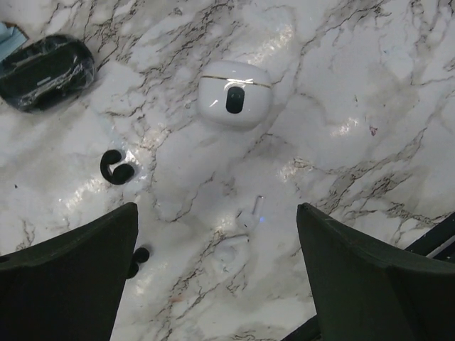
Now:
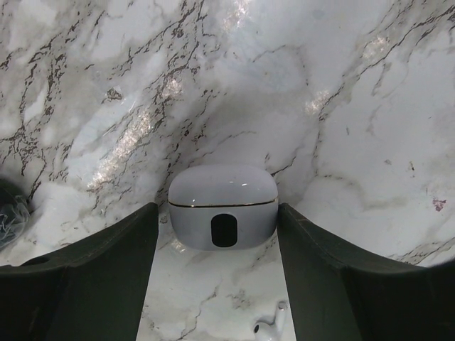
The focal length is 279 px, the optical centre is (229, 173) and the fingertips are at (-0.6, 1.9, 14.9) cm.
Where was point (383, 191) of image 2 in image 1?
[338, 113]
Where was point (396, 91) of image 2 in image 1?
[346, 46]
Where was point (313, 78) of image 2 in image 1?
[299, 28]
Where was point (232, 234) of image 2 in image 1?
[240, 103]
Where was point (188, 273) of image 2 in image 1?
[195, 155]
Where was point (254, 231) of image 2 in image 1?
[254, 105]
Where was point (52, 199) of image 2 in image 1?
[112, 75]
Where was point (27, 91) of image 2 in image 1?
out of view
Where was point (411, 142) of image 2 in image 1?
[355, 81]
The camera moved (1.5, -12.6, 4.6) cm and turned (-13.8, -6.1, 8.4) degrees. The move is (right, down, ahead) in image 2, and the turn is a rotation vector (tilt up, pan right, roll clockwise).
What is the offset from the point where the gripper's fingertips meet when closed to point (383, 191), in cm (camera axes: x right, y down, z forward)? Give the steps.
Same point in image 1: (338, 113)
Lens distortion: small
Without the rotation = (338, 113) rotated by (13.8, 6.1, -8.4) degrees = (370, 11)
Shift in y = 11 - 191 = -180 px
Pixels from centre = 11 - 173 = -162 px
Depth = (focal length * move down - pixels from centre * move ahead) / shift = (279 * (-12.6) - (-162) * 4.6) / (-180) = (-3515.4 - (-745.2)) / (-180) = -2770.2 / (-180) = 15.4 cm
Right of the camera = (x - centre x) * depth / focal length = (383 - 229) * 15.4 / 279 = 8.5 cm
Down from the camera = (y - centre y) * depth / focal length = (191 - 173) * 15.4 / 279 = 1.0 cm
Offset = (right, down, depth) - fingertips = (8.5, 1.0, 15.4) - (-0.6, 1.9, 14.9) = (9.1, -0.9, 0.5) cm
Would closing now pinch that exact spot? no
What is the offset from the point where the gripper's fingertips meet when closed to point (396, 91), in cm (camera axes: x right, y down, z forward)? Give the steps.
Same point in image 1: (346, 46)
Lens distortion: small
Without the rotation = (346, 46) rotated by (13.8, 6.1, -8.4) degrees = (377, -81)
Shift in y = -81 - 91 = -172 px
Pixels from centre = -81 - 173 = -254 px
Depth = (focal length * move down - pixels from centre * move ahead) / shift = (279 * (-12.6) - (-254) * 4.6) / (-172) = (-3515.4 - (-1168.4)) / (-172) = -2347 / (-172) = 13.6 cm
Right of the camera = (x - centre x) * depth / focal length = (396 - 229) * 13.6 / 279 = 8.1 cm
Down from the camera = (y - centre y) * depth / focal length = (91 - 173) * 13.6 / 279 = -4.0 cm
Offset = (right, down, depth) - fingertips = (8.1, -4.0, 13.6) - (-0.6, 1.9, 14.9) = (8.7, -5.9, -1.3) cm
Would closing now pinch that exact spot? no
